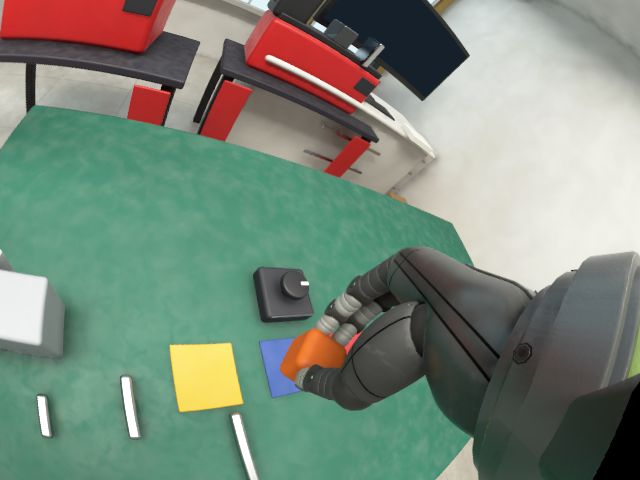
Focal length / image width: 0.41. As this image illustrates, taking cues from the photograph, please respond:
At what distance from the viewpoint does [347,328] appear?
0.511 feet

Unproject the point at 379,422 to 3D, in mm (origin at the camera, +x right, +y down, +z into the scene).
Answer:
(124, 379, 444)

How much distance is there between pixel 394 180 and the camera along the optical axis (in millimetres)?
2435

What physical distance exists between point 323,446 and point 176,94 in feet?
8.169

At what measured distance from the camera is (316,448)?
13.65 inches

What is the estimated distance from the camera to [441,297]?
67 millimetres

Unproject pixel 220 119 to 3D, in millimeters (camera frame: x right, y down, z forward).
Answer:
(-542, -656, 1255)

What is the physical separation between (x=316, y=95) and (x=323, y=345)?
5.255ft

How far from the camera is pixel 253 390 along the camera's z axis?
1.168 feet

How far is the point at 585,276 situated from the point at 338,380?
0.084 m

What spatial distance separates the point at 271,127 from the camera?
5.218 feet

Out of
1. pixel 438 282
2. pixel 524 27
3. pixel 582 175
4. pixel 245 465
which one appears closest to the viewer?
pixel 438 282

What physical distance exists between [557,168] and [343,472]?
8.275 ft

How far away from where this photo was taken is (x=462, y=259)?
4.178ft

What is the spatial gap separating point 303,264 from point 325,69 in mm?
1259

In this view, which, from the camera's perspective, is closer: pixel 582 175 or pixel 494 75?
pixel 582 175

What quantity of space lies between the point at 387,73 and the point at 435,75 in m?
1.674

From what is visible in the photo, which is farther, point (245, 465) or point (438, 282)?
point (245, 465)

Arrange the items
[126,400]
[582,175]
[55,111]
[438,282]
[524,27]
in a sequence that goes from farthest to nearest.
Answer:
[524,27] > [582,175] > [55,111] > [126,400] > [438,282]

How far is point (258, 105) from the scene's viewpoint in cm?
142.0

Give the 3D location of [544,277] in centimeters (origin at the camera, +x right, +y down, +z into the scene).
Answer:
(184.0, 30.7, 158.0)

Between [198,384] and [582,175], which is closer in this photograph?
[198,384]

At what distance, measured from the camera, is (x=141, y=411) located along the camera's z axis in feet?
0.784
